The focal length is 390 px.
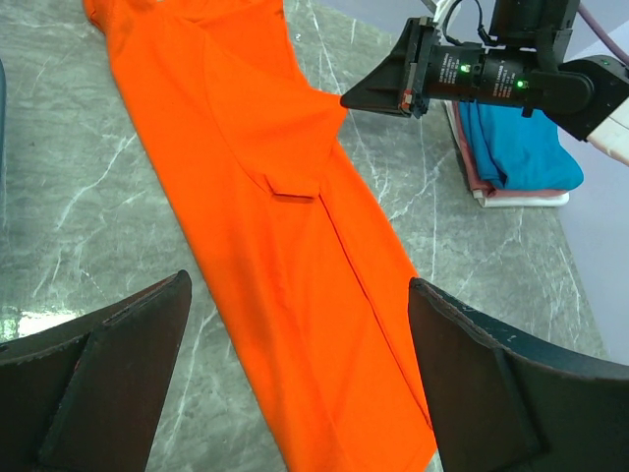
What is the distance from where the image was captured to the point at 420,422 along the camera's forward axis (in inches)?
17.36

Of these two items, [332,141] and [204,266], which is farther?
[332,141]

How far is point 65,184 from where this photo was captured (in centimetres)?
32.8

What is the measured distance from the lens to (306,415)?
0.370 meters

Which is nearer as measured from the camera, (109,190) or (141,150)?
(109,190)

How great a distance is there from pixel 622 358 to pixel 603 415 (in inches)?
35.19

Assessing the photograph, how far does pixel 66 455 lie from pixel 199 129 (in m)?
0.370

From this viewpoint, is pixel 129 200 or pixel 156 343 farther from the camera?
pixel 129 200

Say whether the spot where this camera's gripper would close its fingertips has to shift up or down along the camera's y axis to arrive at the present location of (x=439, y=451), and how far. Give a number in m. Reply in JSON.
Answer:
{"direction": "down", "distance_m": 0.044}

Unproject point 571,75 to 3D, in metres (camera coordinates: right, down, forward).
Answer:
(0.230, -0.145, 0.339)

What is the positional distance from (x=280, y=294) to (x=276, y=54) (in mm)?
311

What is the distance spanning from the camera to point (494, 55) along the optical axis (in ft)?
1.275

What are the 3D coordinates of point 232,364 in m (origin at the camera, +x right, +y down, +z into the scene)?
(-0.074, 0.116, 0.354)

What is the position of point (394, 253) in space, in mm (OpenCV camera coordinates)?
(106, 19, 500)

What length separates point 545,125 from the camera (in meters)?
0.729

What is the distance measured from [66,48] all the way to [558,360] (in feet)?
1.505

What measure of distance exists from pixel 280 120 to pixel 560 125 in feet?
0.971

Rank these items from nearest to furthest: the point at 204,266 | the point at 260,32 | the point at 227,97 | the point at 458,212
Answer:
1. the point at 204,266
2. the point at 227,97
3. the point at 260,32
4. the point at 458,212

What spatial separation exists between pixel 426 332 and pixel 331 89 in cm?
49.1

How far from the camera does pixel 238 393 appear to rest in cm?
34.8

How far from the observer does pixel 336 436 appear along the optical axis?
1.248 ft

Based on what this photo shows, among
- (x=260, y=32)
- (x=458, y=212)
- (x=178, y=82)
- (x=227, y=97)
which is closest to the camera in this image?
(x=178, y=82)

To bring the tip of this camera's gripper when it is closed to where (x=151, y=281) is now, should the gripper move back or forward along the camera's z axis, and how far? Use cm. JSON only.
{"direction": "forward", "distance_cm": 19.1}

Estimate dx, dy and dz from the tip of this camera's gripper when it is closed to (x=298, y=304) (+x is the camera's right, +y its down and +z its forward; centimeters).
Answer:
(-1.0, 5.2, 26.0)

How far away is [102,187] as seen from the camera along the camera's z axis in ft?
1.127

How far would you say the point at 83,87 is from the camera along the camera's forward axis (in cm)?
36.3

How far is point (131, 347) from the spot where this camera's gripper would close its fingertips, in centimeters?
6.5
